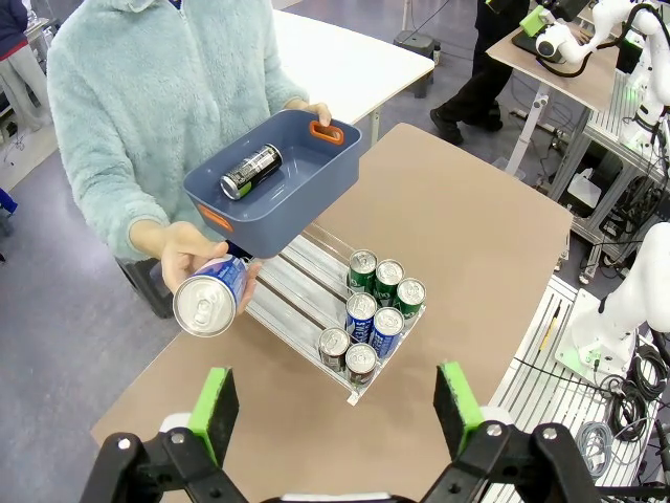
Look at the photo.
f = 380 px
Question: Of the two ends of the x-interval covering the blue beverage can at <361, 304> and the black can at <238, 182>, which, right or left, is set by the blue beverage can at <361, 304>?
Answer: right

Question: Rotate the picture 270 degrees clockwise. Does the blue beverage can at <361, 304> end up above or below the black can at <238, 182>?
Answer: above

